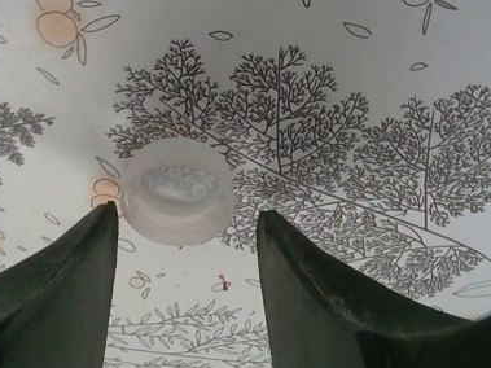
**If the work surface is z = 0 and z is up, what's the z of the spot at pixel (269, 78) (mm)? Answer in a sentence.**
It's 0 millimeters up.

